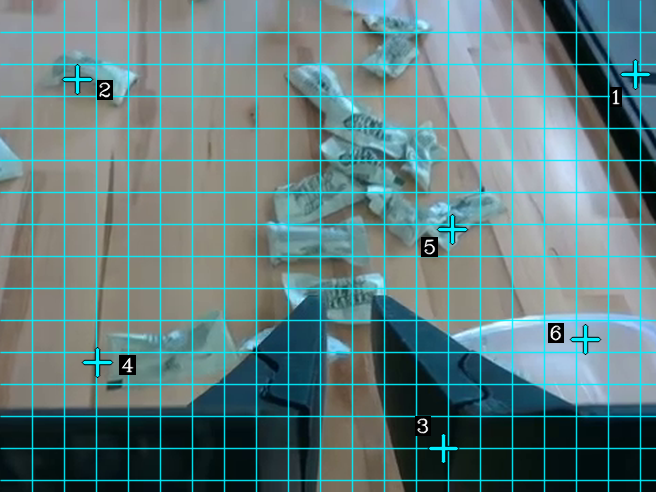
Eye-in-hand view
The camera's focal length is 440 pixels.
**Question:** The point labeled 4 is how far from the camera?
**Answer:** I'd estimate 8.0 inches.

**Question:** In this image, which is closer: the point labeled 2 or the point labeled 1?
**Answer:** The closer one is the point labeled 2.

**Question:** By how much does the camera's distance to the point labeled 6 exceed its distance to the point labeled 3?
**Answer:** Roughly 7.6 inches farther from the camera.

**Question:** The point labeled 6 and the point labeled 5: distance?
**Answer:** My estimate is 3.9 inches.

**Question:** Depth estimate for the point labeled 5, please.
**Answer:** 10.7 inches, roughly.

